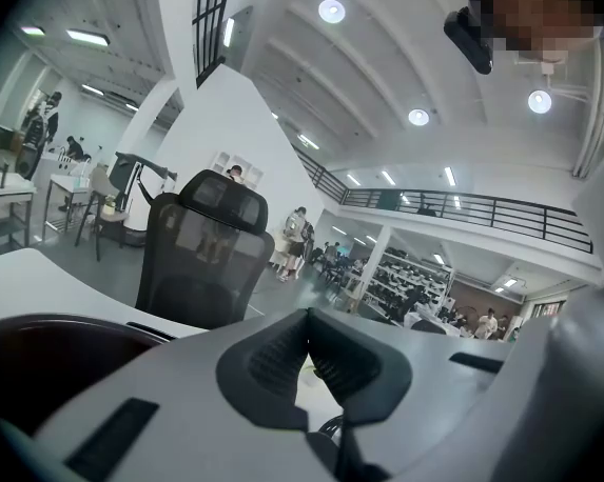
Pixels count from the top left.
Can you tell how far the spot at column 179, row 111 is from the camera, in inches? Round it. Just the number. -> 88
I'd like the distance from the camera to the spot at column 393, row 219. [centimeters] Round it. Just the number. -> 434
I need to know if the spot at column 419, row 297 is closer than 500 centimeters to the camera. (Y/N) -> Y
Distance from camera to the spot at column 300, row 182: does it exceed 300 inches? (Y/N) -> N
